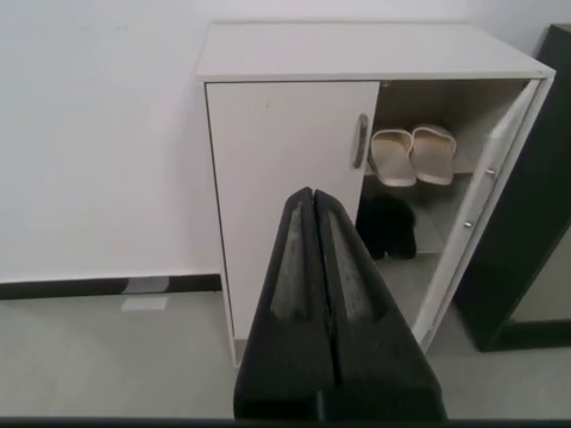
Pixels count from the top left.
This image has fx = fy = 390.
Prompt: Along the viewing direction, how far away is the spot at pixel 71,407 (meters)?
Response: 0.819

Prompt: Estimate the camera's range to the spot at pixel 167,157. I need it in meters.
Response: 0.805

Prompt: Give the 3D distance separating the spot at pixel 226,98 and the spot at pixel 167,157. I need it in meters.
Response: 0.357

